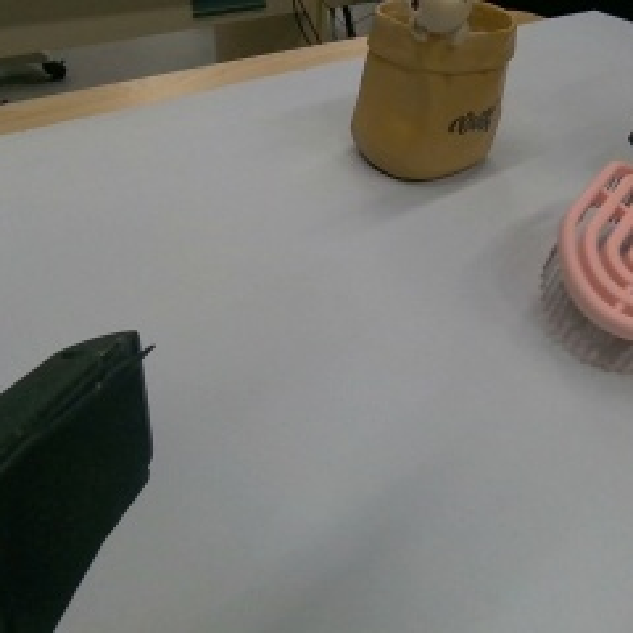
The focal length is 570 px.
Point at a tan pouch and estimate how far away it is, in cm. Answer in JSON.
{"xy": [433, 90], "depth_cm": 28.6}
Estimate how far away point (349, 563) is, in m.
0.16
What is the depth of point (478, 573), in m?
0.16
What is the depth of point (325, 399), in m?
0.20
